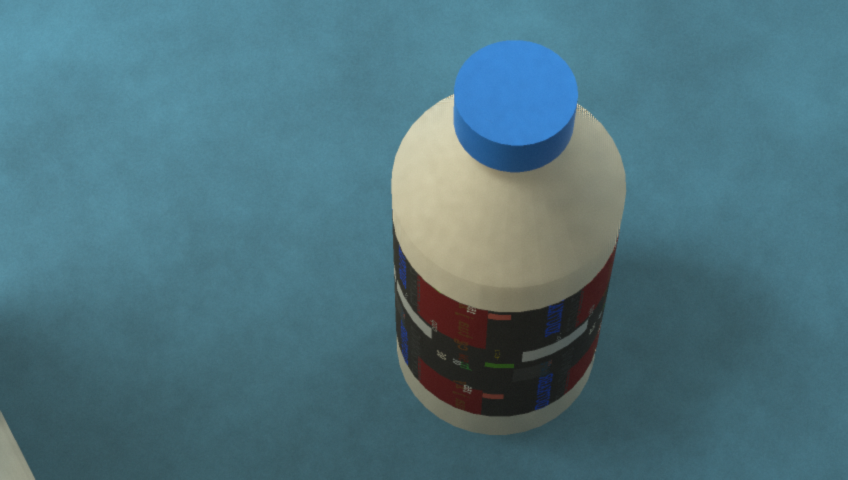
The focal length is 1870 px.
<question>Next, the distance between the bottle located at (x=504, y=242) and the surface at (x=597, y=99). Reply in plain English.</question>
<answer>My estimate is 16.4 cm.</answer>
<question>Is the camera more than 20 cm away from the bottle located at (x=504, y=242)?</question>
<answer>yes</answer>
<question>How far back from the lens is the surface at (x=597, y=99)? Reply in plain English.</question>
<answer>Roughly 62.3 cm.</answer>
